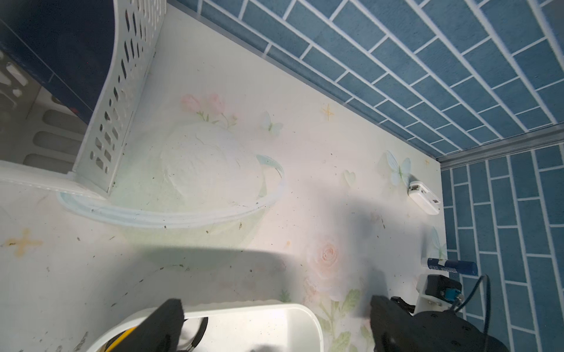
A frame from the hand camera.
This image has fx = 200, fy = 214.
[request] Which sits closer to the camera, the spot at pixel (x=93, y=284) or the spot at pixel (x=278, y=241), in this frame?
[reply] the spot at pixel (x=93, y=284)
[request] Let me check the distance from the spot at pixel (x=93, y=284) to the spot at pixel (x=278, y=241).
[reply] 22 cm
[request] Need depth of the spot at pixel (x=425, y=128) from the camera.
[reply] 52 cm
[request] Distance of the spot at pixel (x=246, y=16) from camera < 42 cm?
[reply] yes
